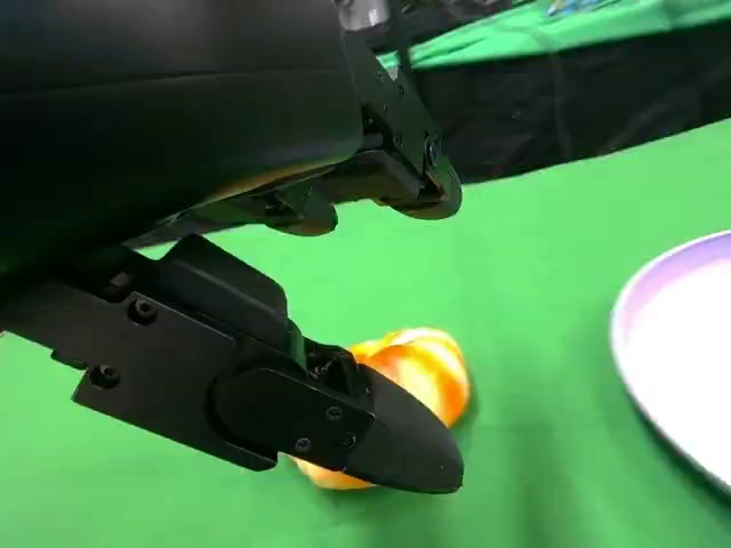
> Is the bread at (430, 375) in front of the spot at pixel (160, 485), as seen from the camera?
Yep
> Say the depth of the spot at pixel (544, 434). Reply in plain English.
Looks like 21.7 cm.
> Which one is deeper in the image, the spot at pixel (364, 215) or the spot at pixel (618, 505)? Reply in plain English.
It would be the spot at pixel (364, 215).
